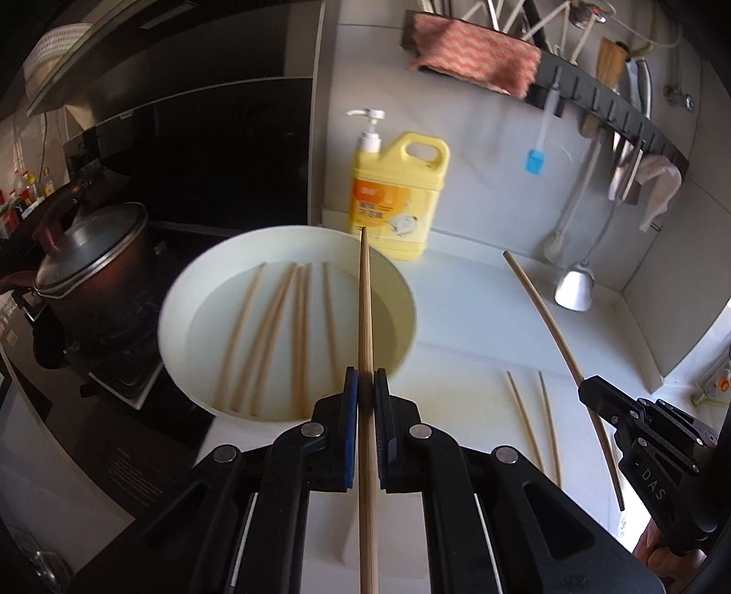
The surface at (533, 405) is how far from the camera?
29.4 cm
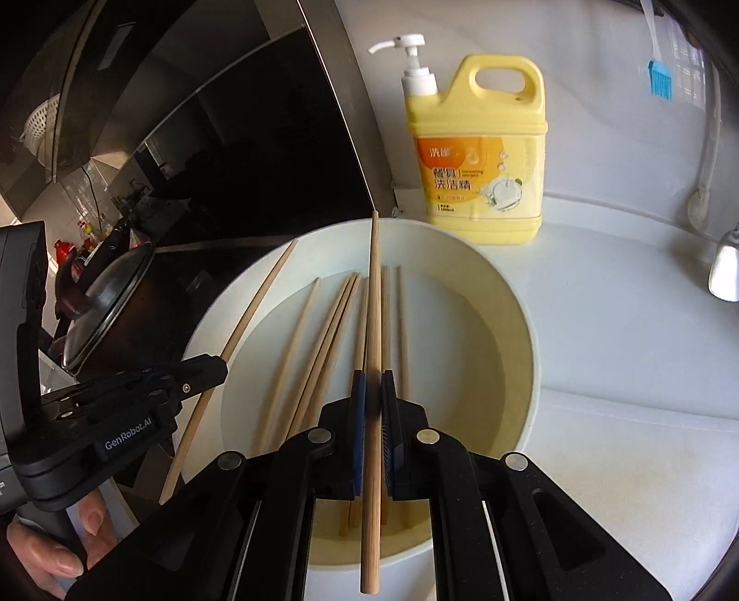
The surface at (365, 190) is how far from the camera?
31.8 cm
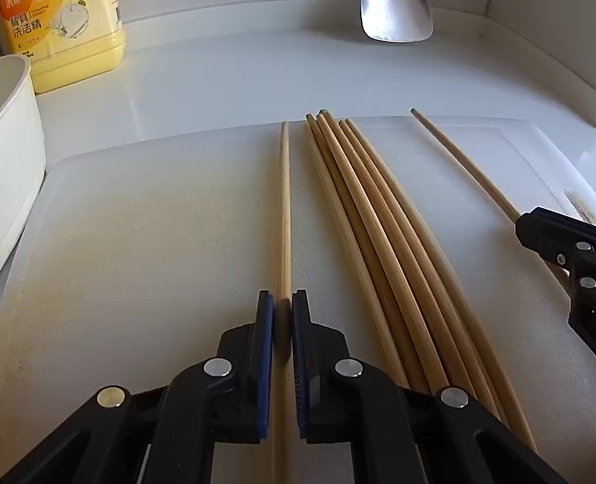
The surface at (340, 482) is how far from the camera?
9.4 cm
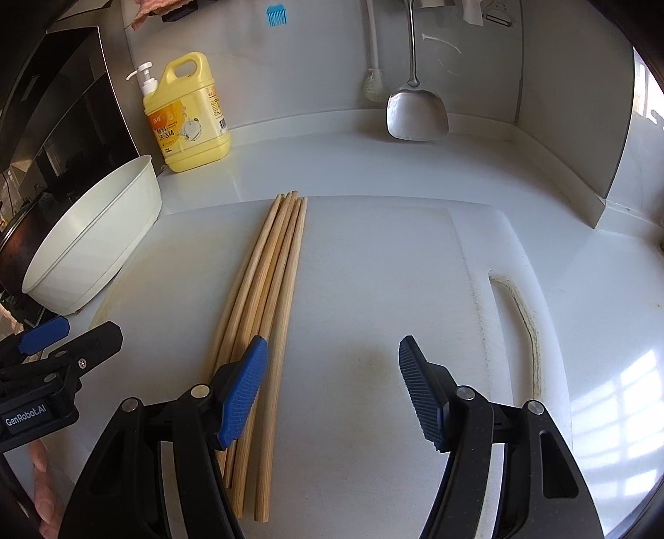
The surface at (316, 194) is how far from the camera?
25.3 cm
